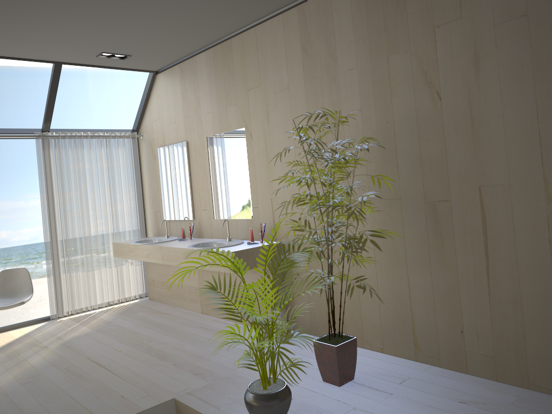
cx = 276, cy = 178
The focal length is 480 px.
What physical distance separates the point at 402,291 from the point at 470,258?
576 millimetres

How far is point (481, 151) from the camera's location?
2828 mm

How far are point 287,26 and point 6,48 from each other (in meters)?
2.60

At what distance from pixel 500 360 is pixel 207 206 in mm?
3131

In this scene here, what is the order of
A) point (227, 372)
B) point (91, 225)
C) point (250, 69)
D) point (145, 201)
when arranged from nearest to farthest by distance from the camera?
point (227, 372)
point (250, 69)
point (91, 225)
point (145, 201)

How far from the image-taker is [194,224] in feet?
17.3

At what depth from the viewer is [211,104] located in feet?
16.1

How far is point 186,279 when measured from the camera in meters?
5.21

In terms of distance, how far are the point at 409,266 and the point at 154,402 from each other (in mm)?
1870

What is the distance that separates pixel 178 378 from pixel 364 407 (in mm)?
1354

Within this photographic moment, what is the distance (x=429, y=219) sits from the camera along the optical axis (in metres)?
3.11

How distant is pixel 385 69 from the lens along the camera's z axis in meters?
3.29

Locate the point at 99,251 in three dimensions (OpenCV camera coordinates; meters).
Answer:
(-2.09, 0.87, 5.67)

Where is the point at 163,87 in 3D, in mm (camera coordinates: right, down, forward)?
(-1319, -1072, 5600)

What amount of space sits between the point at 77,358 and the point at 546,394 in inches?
134

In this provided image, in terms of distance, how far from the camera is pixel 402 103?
321cm

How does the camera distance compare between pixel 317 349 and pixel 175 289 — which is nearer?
pixel 317 349

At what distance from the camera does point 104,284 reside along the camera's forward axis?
5.66 metres

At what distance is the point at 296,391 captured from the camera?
2952mm

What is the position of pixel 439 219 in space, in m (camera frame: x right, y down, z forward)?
(1.05, 0.26, 3.05)

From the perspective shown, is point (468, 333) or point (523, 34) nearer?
point (523, 34)

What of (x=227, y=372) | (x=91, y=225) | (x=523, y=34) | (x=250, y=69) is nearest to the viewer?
(x=523, y=34)
